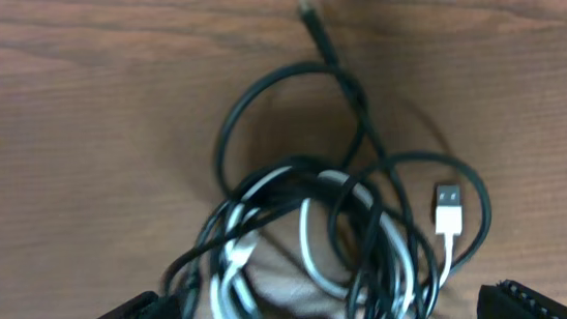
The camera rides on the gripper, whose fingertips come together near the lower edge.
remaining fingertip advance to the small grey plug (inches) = 3.9
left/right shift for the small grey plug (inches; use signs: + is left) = -2.8
